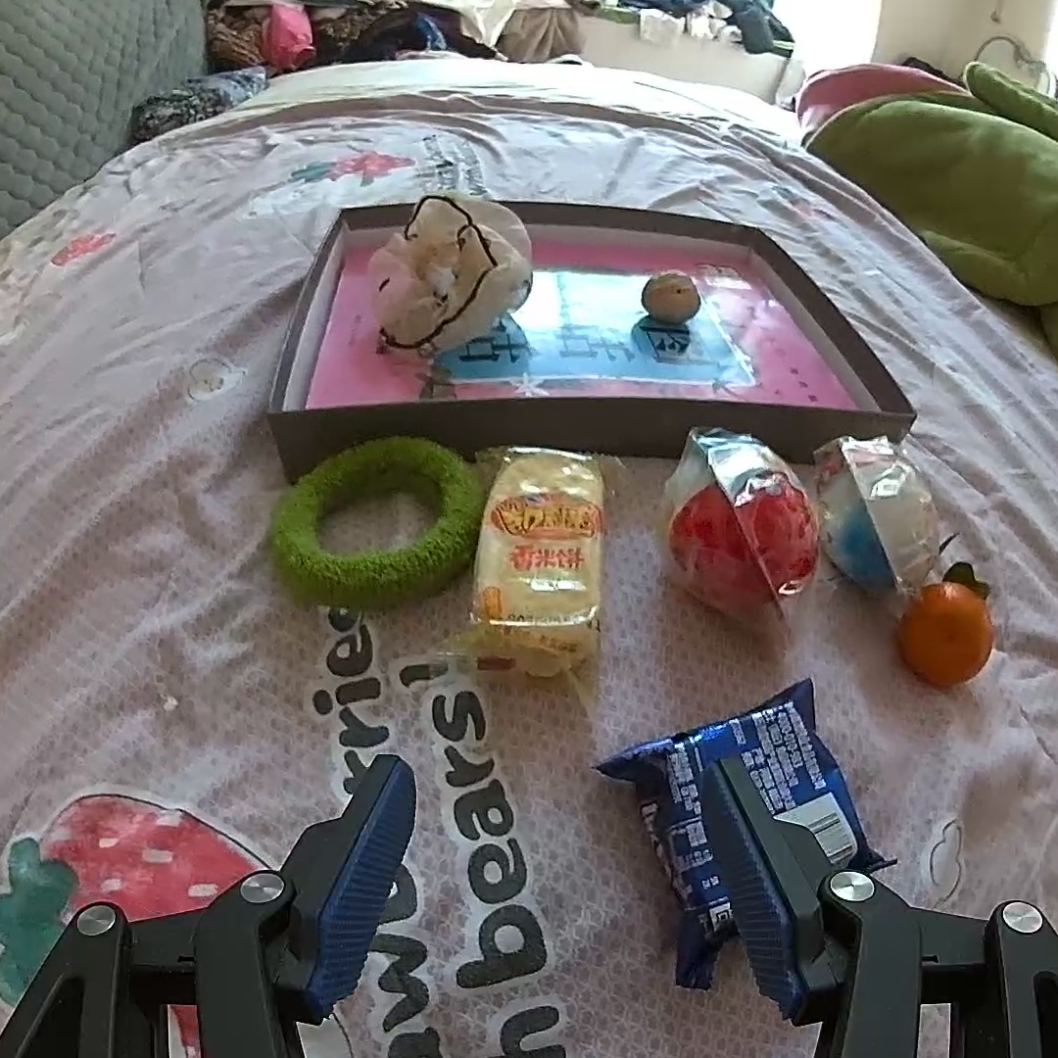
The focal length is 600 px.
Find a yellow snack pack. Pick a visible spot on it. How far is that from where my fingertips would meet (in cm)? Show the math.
Where the fingertips would meet: at (568, 759), depth ≈ 13.1 cm
Yellow snack pack: at (540, 554), depth ≈ 17.9 cm
Forward = object depth - fingertip depth = 17.9 - 13.1 = 4.8 cm
Right of the fingertips ≈ -0.9 cm
Down from the fingertips ≈ -4.9 cm
Distance = √(forward² + right² + down²) = √(4.8² + (-0.9)² + (-4.9)²) = 6.9 cm
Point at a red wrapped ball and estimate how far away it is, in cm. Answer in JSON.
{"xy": [740, 532], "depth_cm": 16.4}
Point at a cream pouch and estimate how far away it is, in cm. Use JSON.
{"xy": [447, 271], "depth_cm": 23.4}
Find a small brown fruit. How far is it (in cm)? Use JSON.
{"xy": [670, 295], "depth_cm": 29.8}
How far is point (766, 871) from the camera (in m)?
0.078
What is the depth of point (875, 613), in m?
0.213
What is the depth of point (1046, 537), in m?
0.261
